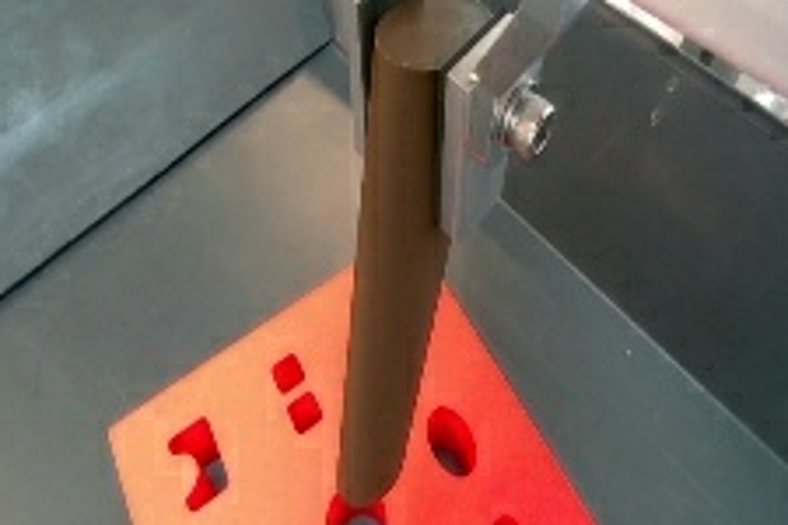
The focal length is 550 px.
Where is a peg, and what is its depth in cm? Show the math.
Position in the image: (386, 253)
Opposite edges: (358, 244), (445, 259)
Size in the image = √((445 − 358)² + (259 − 244)²) = 88 px
Real size ≈ 2.4 cm
Depth = focal length × real size / size in the image = 550 × 2.4 / 88 = 15.0 cm
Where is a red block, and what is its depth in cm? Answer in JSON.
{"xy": [274, 516], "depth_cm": 31.8}
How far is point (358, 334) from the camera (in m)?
0.17
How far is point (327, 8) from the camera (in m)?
0.56
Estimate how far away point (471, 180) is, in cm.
12.7
